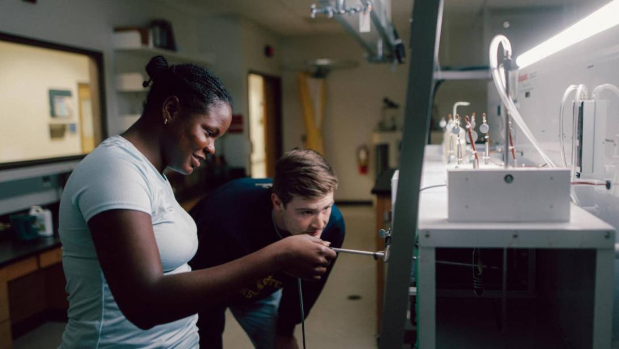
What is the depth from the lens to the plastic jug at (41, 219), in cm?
291.8
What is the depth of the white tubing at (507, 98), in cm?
97.2
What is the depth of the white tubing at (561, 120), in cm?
141.9
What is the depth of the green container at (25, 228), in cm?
283.2
